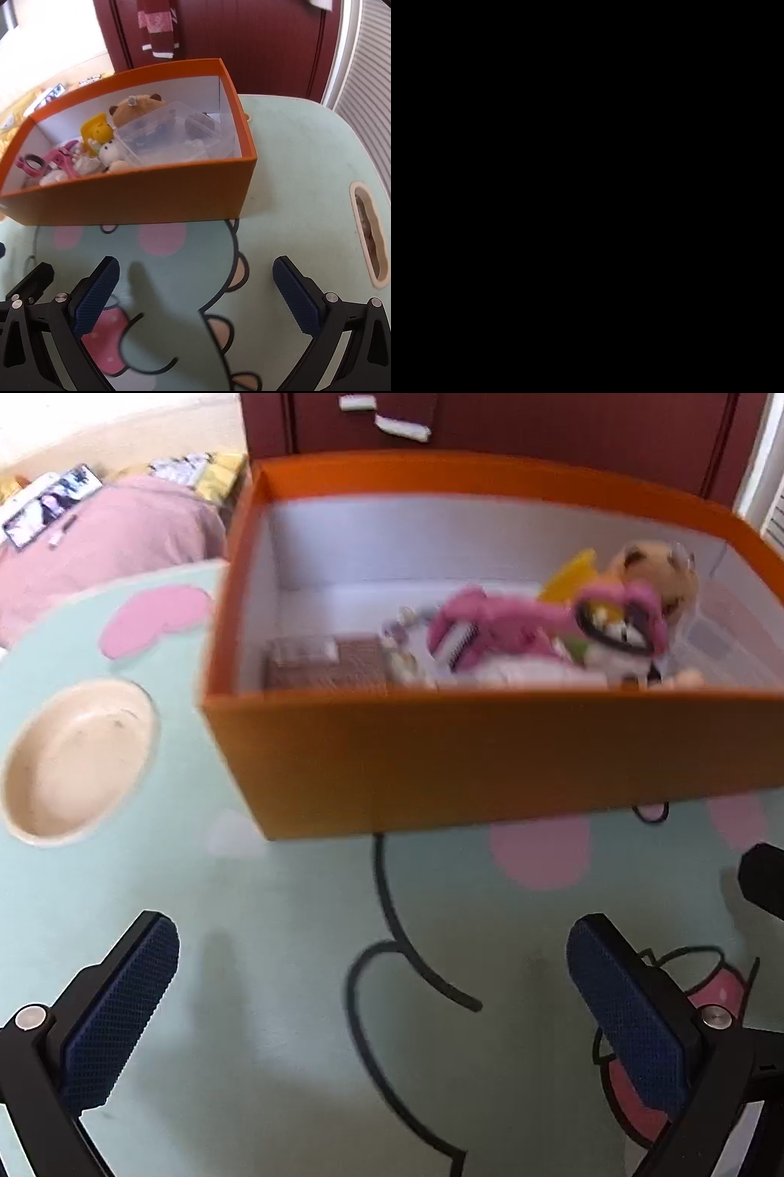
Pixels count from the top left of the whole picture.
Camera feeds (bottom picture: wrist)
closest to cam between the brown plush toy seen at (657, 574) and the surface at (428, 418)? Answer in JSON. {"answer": "brown plush toy seen at (657, 574)"}
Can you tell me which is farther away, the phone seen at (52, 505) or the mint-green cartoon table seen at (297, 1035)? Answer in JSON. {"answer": "phone"}
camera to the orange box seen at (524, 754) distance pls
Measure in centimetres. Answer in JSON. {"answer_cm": 11.4}
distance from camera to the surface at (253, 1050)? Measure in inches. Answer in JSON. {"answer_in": 4.2}
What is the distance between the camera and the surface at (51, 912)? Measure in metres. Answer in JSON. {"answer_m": 0.122}
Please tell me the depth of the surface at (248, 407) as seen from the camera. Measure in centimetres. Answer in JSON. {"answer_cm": 46.3}
